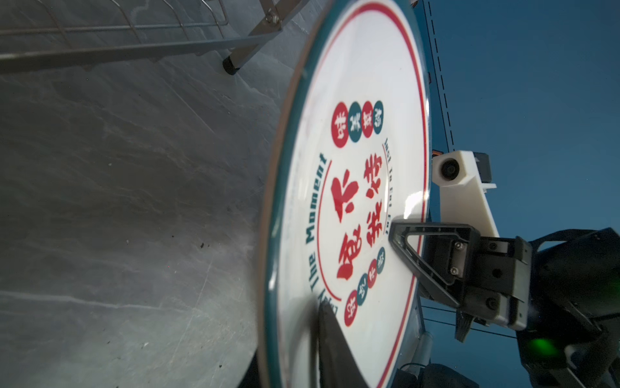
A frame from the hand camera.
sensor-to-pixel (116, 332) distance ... 143 millimeters.
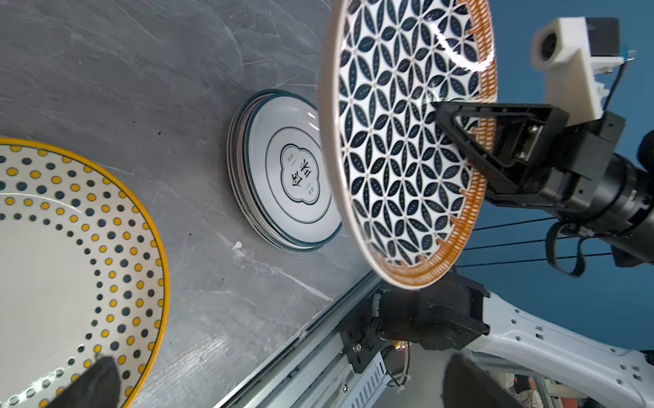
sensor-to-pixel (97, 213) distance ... 251 millimeters.
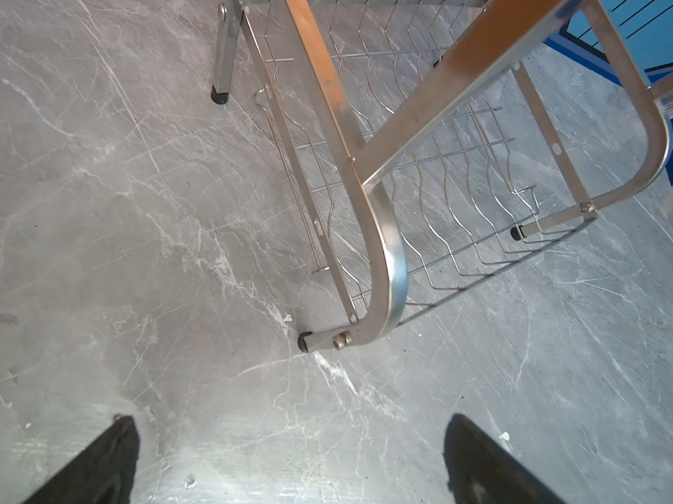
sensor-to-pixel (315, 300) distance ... 281 millimeters.
